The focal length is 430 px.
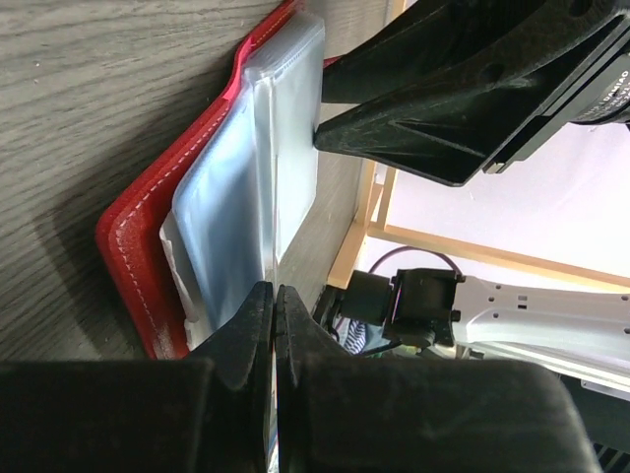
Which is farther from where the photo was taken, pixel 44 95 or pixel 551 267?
pixel 551 267

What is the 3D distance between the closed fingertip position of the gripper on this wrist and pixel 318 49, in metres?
0.10

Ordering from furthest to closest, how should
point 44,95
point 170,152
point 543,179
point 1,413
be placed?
1. point 543,179
2. point 170,152
3. point 44,95
4. point 1,413

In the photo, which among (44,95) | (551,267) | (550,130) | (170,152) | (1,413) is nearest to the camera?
(1,413)

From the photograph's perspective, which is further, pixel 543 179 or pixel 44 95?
pixel 543 179

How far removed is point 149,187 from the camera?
9.7 centimetres

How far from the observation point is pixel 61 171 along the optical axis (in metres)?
0.08

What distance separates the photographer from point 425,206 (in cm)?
80.2

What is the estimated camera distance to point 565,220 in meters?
0.74

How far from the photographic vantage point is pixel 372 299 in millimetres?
513

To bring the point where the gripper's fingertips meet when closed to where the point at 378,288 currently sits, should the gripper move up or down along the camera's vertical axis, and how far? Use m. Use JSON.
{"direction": "down", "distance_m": 0.043}

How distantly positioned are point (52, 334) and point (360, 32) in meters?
0.34

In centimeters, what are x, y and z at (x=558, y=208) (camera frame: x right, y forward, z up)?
(40.1, 73.5, 4.6)

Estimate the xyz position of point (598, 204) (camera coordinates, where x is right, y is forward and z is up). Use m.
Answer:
(0.450, 0.713, 0.051)

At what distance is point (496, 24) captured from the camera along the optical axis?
0.657 ft

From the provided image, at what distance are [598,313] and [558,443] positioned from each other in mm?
472

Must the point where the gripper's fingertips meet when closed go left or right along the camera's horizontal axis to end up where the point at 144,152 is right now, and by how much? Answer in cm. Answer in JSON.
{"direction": "left", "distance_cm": 3.0}

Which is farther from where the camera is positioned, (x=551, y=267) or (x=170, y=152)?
(x=551, y=267)

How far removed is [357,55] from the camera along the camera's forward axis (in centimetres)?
20.7

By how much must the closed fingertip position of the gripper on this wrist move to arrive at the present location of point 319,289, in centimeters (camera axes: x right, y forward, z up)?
(1.9, 30.8, -3.7)

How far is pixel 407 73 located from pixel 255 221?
0.12m

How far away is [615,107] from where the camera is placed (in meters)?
0.21

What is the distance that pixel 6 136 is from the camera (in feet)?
0.23

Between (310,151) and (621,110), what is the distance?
14.6 cm

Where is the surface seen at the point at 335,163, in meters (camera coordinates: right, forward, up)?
(0.017, 0.378, 0.065)

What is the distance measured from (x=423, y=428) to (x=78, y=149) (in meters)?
0.09

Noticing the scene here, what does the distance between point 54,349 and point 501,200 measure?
0.77 metres
